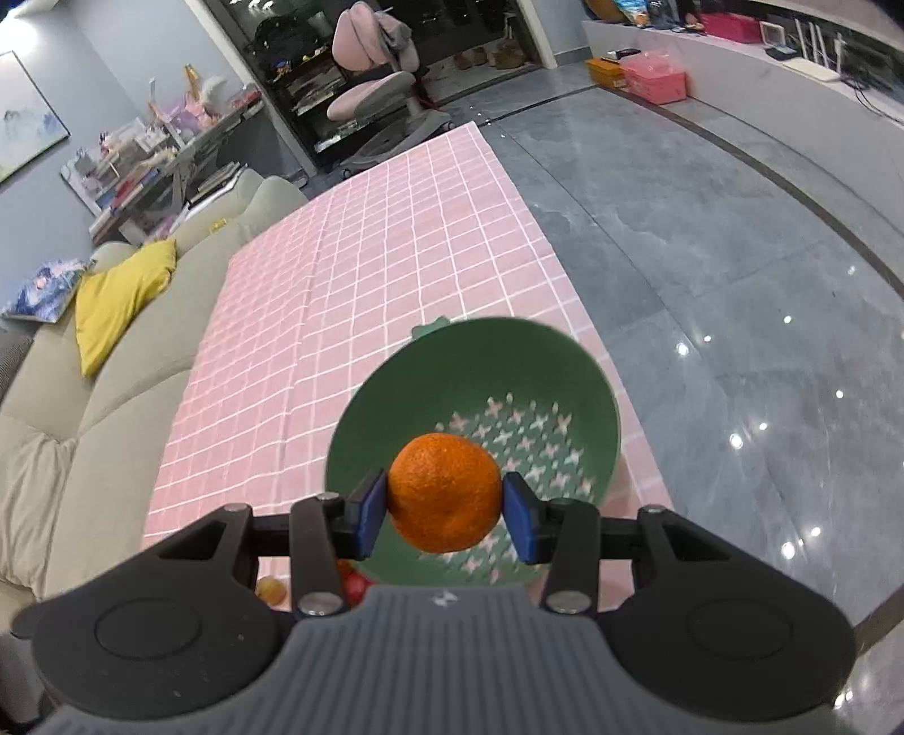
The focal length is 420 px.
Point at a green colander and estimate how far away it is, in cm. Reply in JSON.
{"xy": [516, 386], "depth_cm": 33.6}
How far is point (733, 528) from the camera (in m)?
0.532
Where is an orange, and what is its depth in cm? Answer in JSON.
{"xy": [444, 501], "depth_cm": 12.1}
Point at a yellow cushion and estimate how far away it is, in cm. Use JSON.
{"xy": [111, 299], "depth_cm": 103.0}
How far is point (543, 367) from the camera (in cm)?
30.3
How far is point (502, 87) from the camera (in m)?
2.210
